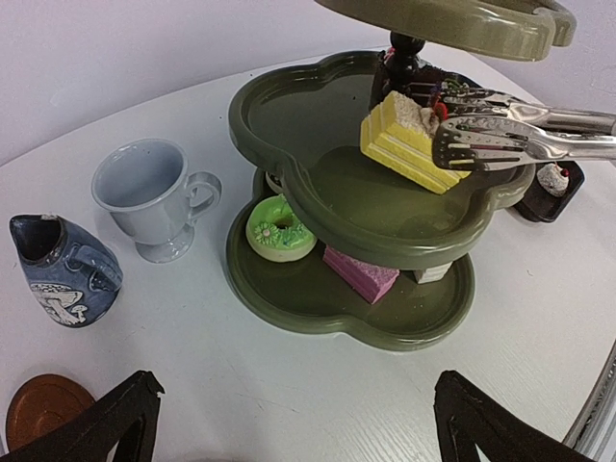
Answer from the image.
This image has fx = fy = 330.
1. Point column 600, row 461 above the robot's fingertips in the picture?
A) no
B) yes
A
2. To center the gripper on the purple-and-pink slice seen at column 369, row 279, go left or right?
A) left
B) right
B
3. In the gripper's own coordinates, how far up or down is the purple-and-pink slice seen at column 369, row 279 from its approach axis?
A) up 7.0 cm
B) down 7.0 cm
B
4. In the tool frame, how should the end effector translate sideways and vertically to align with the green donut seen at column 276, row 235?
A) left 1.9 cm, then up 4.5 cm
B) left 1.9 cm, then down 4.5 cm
B
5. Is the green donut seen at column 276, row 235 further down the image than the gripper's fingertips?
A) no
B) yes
A
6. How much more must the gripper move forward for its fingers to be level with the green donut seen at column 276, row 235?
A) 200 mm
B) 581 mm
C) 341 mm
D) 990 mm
A
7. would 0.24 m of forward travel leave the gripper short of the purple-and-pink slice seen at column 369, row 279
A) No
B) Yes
A
